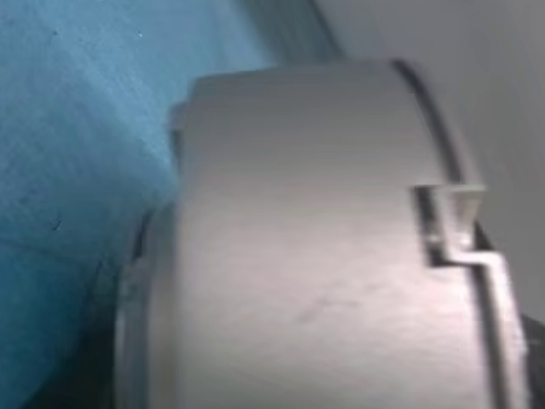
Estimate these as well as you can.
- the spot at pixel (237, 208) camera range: 6 cm
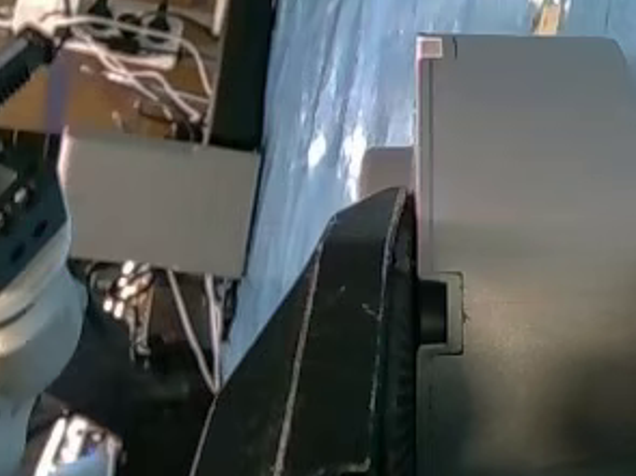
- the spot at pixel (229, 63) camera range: 81 cm
